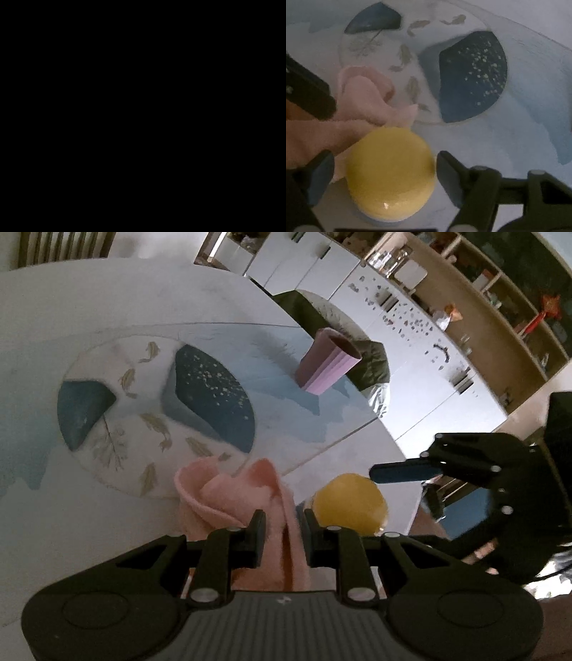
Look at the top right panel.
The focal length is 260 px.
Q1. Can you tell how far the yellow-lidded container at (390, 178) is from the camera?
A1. 5.6 inches.

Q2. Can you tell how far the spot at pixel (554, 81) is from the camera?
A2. 15.3 inches.

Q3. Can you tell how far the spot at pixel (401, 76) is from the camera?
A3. 13.3 inches.

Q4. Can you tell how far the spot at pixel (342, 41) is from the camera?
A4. 13.8 inches.

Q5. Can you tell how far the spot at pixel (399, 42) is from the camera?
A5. 14.4 inches.

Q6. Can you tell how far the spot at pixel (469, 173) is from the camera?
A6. 4.1 inches.

